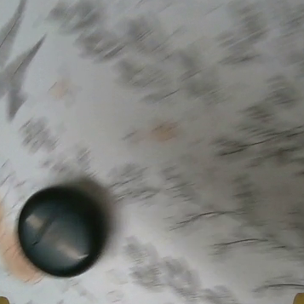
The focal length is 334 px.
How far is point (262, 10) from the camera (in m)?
0.169
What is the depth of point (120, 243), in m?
0.185
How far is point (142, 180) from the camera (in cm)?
18.1
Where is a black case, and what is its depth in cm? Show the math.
Pixel: (61, 230)
Endpoints: (21, 210), (103, 251)
Apparent span = sqrt((103 - 21)^2 + (251 - 210)^2) = 92 px
Physical span: about 4.8 cm
Distance from the camera = focal length * physical span / apparent span = 334 * 4.8 / 92 = 17.4 cm
